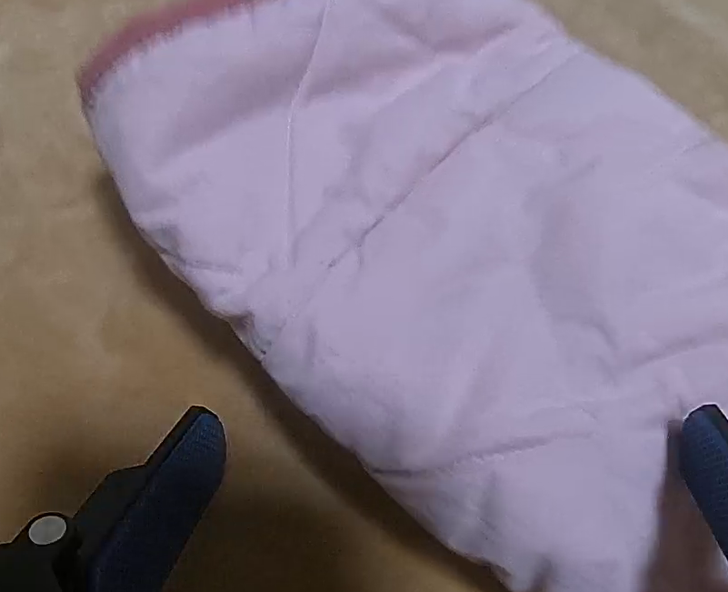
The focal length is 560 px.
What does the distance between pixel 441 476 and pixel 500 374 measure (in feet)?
0.079

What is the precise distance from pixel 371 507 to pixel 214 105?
101 millimetres

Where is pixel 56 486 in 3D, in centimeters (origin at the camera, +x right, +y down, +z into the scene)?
(-8.1, 4.9, 12.4)

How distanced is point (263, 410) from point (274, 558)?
3.7 centimetres

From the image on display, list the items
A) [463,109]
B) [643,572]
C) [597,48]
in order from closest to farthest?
1. [643,572]
2. [463,109]
3. [597,48]

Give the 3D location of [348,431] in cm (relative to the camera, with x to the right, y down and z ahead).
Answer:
(-0.4, 2.7, 11.1)

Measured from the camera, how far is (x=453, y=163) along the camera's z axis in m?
0.134

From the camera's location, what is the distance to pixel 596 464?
4.10 inches

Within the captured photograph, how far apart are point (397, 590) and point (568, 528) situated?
0.149ft

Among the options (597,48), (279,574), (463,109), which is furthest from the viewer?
(597,48)

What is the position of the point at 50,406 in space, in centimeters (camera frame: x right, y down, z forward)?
(-8.5, 3.0, 13.2)

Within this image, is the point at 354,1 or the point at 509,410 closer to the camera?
the point at 509,410

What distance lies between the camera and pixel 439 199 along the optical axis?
12.9 centimetres

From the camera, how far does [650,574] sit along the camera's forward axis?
0.096 meters

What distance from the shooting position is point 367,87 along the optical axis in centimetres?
14.0

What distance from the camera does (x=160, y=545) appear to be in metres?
0.086

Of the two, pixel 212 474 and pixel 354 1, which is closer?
pixel 212 474

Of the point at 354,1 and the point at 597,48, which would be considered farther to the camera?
the point at 597,48

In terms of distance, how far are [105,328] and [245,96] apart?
2.82 inches

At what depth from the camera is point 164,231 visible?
0.383 feet

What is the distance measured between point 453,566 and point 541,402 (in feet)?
0.160

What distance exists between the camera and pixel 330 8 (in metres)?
0.136

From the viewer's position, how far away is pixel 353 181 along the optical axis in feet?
0.424
